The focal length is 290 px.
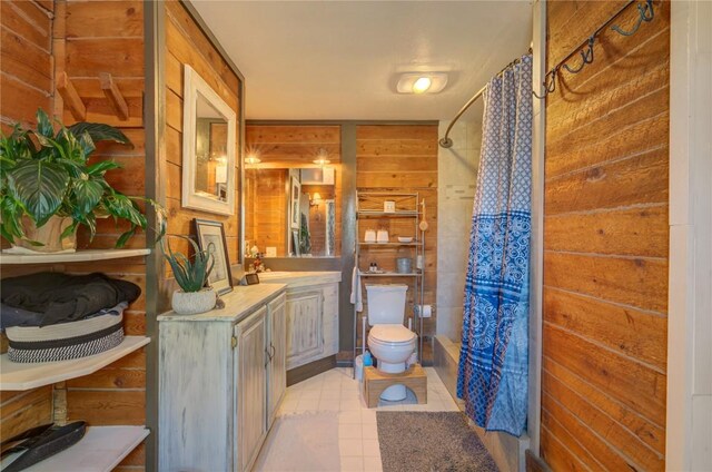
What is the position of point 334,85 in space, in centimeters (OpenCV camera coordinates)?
(-17, -116, 226)

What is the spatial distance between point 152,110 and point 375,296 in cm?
215

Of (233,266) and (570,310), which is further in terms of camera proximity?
(233,266)

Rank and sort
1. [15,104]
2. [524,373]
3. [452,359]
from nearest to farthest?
[15,104] < [524,373] < [452,359]

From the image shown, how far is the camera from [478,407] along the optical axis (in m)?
1.56

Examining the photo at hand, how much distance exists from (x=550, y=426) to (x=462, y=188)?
215cm

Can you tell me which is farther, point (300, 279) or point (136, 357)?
point (300, 279)

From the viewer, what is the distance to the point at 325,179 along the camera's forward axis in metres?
2.94

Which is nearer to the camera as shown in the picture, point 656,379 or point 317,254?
point 656,379

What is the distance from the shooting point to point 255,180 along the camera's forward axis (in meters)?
2.92

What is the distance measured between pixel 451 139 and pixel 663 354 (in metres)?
2.51

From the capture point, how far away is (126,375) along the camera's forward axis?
4.15 feet

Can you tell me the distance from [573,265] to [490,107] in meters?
0.99

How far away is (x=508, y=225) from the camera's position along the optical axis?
1459 mm

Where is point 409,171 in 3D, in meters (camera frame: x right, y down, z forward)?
(0.55, -0.65, 3.01)

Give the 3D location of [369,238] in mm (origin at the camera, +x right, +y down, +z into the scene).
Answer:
(136, 27, 2883)

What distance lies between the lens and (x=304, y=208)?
9.65 feet

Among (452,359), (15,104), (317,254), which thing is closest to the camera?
(15,104)

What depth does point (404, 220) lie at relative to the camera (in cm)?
301

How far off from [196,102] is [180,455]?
1.68 metres

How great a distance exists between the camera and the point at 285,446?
1807mm

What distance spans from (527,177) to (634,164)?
0.52 metres

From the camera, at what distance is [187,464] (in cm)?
127
